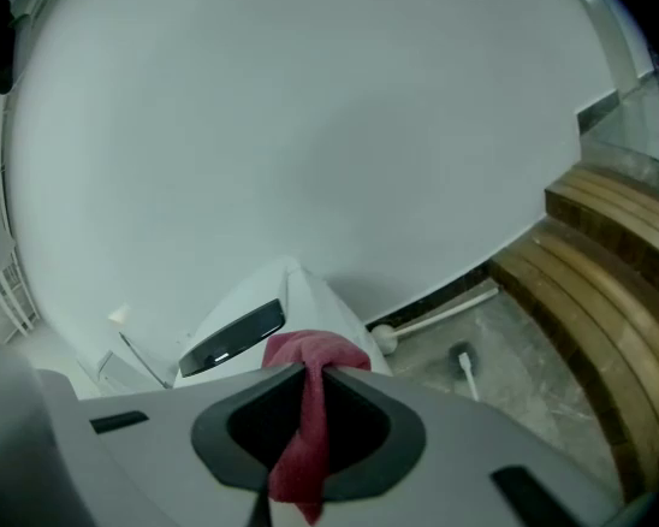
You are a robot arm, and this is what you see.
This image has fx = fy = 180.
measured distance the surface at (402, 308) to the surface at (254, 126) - 67.3 centimetres
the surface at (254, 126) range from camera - 33.4 centimetres
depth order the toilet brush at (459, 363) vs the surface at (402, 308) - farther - the surface at (402, 308)
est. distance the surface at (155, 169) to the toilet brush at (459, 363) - 99.6 centimetres
